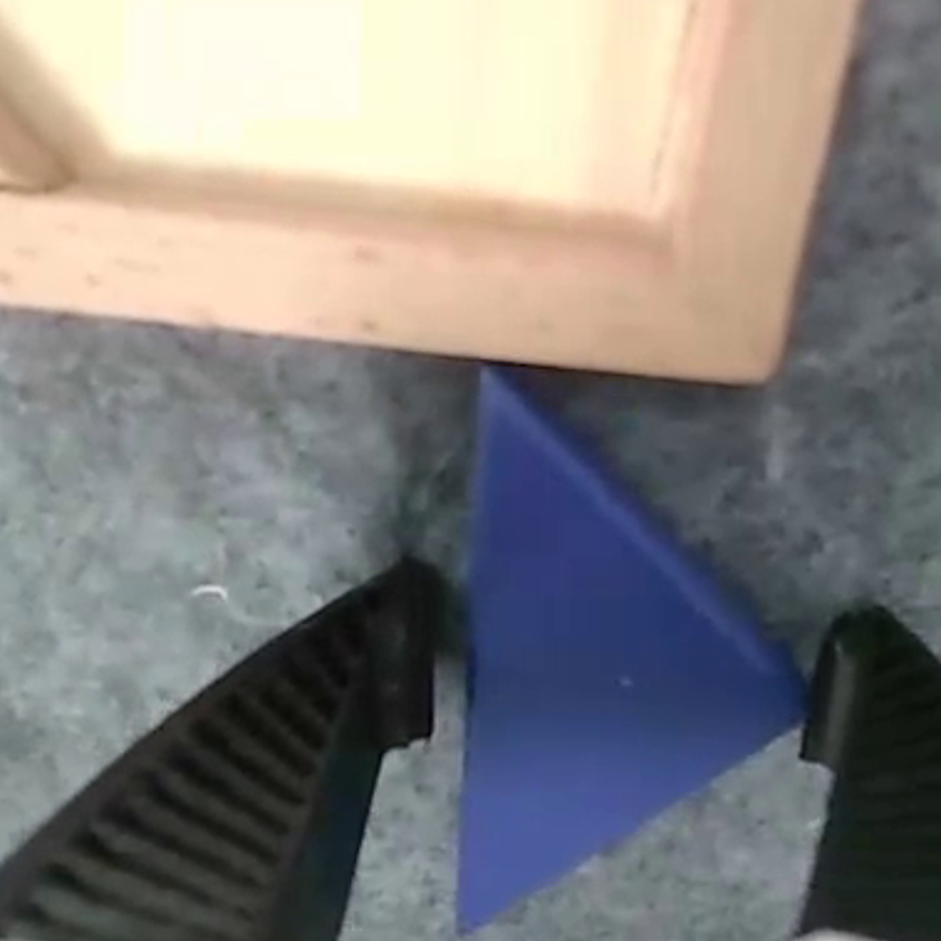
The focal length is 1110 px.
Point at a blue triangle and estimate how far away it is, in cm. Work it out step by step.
Pixel: (625, 682)
Opposite edges: (471, 650), (793, 662)
Span in the image = √((793 - 471)² + (662 - 650)²) = 322 px
Actual span ≈ 3.5 cm
Depth = focal length × actual span / span in the image = 1110 × 3.5 / 322 = 12.1 cm
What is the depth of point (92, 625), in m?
0.124
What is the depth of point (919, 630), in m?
0.123
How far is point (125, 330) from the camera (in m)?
0.111
